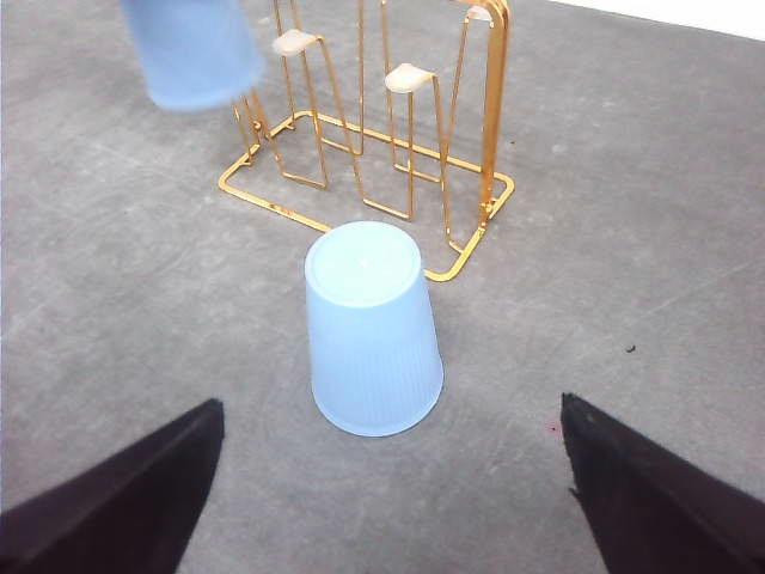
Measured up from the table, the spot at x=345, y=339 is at 0.082 m.
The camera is 0.298 m above the table.
